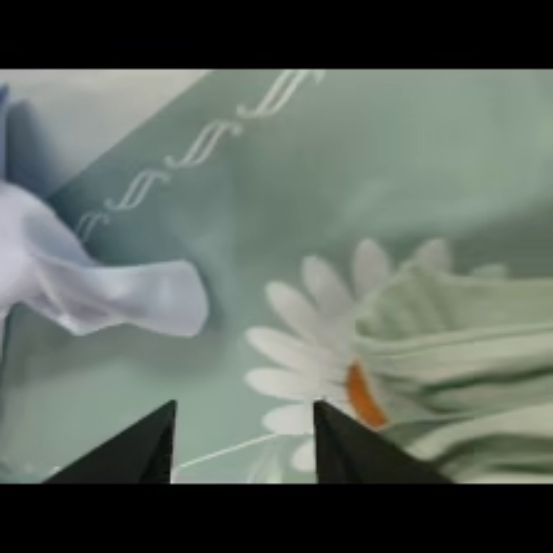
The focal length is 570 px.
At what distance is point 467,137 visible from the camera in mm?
187

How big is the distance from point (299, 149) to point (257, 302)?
0.07 m

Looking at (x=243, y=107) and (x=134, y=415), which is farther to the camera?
(x=134, y=415)

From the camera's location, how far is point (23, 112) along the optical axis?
249mm

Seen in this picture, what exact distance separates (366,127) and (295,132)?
26 millimetres

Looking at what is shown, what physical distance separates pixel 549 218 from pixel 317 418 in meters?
0.10

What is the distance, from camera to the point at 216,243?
240mm

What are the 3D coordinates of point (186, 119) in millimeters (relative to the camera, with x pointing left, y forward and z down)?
(21, 221, -73)

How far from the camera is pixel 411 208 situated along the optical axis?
0.20 m

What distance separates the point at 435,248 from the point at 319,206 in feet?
0.15

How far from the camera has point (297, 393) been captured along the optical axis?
0.25 metres

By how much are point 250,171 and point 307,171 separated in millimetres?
23

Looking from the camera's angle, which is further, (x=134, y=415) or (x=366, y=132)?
(x=134, y=415)

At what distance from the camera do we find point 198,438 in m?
0.28

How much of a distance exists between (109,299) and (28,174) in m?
0.07

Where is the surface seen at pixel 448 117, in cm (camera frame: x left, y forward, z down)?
(-6.8, 18.6, -6.3)

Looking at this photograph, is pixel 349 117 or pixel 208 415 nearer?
pixel 349 117

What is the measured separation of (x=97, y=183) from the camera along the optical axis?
0.815 feet

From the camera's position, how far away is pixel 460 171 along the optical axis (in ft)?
0.63

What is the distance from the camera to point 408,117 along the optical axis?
0.19m

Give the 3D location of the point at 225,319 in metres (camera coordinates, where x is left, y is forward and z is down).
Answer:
(0.006, 0.249, 0.005)
